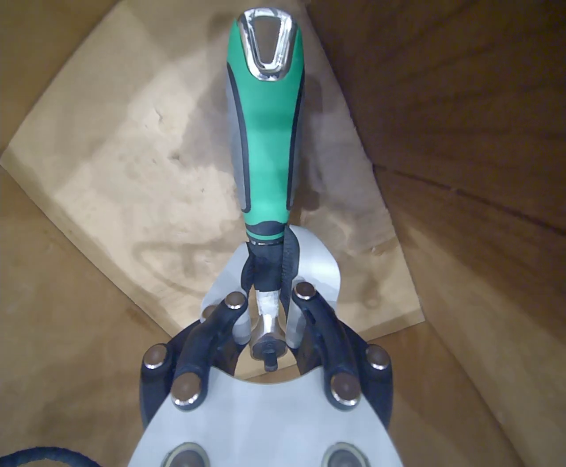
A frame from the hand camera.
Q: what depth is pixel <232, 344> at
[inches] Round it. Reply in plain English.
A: From the lens, pixel <232, 344> is about 3 in away.
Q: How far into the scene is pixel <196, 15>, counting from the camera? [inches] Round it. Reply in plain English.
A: Pixel <196, 15> is at a depth of 4 in.
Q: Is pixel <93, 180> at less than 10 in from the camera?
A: Yep
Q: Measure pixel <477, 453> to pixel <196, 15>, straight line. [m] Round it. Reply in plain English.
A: Taking depth into account, pixel <477, 453> and pixel <196, 15> are 0.28 m apart.
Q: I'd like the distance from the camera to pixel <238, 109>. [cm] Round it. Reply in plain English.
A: The depth of pixel <238, 109> is 8 cm.
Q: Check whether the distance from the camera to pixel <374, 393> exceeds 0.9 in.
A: Yep
